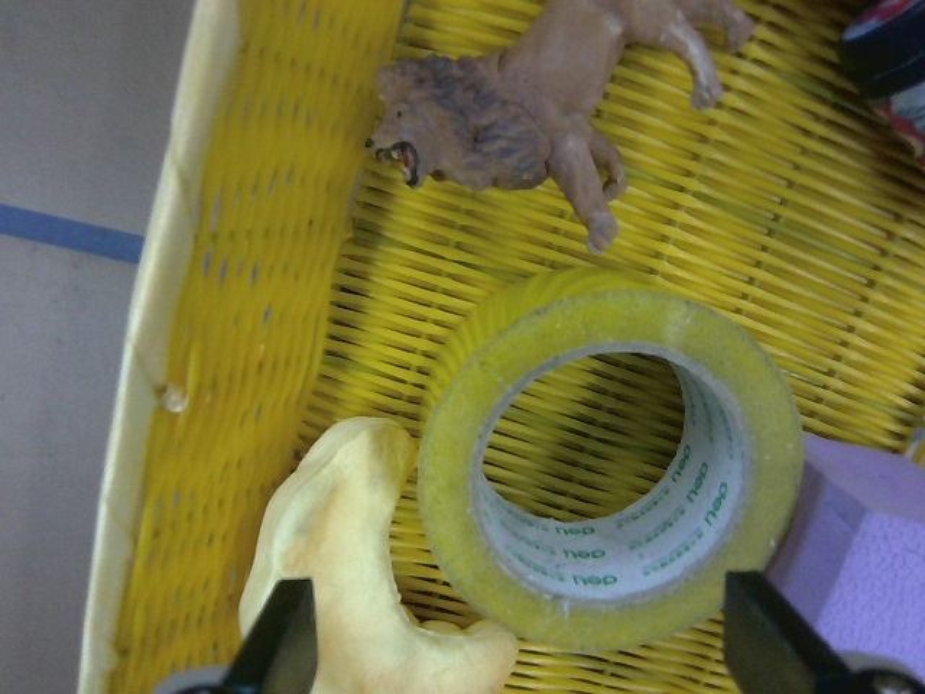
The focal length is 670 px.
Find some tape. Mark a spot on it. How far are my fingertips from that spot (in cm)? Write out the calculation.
Where the fingertips would meet: at (516, 593), depth ≈ 16.0 cm
Tape: at (630, 577), depth ≈ 20.9 cm
Ahead = object depth - fingertip depth = 20.9 - 16.0 = 4.9 cm
Right of the fingertips ≈ 3.9 cm
Down from the fingertips ≈ 1.4 cm
Straight-line distance = √(ahead² + right² + down²) = √(4.9² + 3.9² + 1.4²) = 6.4 cm
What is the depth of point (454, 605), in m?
0.251
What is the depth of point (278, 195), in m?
0.179
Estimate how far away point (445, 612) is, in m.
0.253
